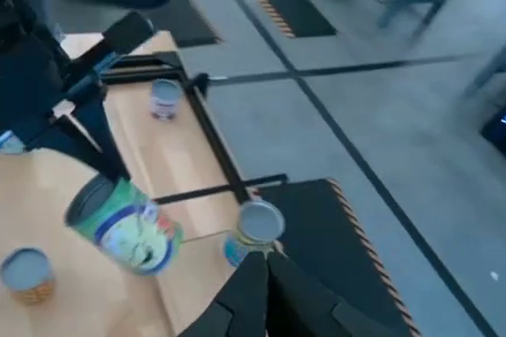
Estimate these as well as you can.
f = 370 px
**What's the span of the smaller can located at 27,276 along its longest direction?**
Measured along its longest side, the smaller can located at 27,276 is about 8.2 centimetres.

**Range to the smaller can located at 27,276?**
The depth of the smaller can located at 27,276 is 50.8 centimetres.

